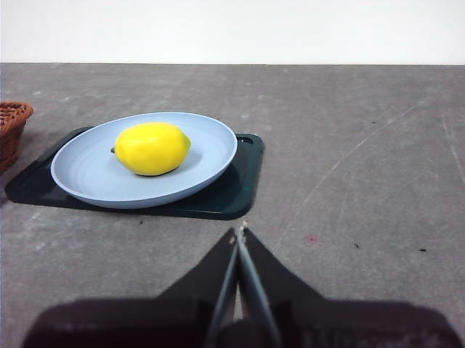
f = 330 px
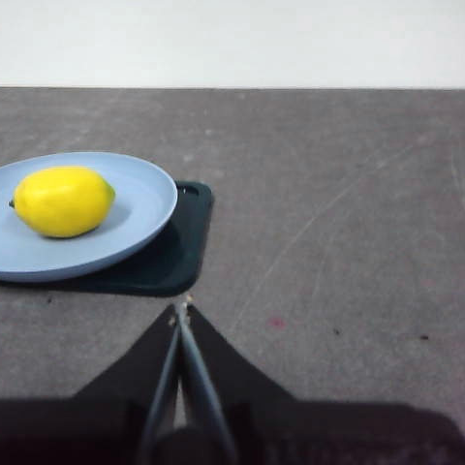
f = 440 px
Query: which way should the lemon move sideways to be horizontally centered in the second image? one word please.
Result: Right.
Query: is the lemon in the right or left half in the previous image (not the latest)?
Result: Left.
